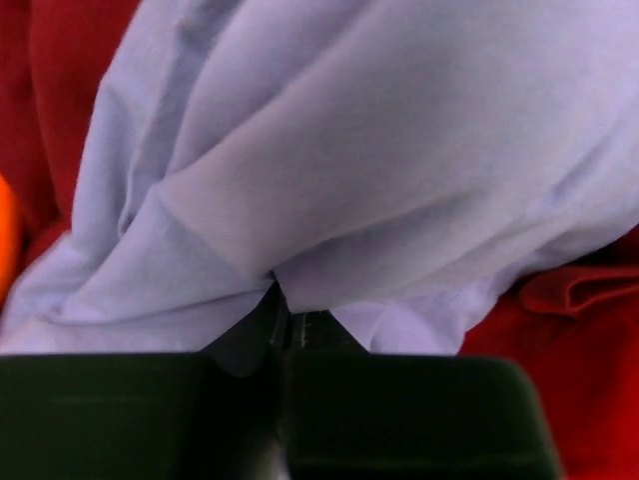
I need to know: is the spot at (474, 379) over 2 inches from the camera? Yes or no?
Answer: No
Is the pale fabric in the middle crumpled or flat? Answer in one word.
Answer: Crumpled
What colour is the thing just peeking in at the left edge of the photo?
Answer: Bright orange
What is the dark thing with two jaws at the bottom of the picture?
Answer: A gripper
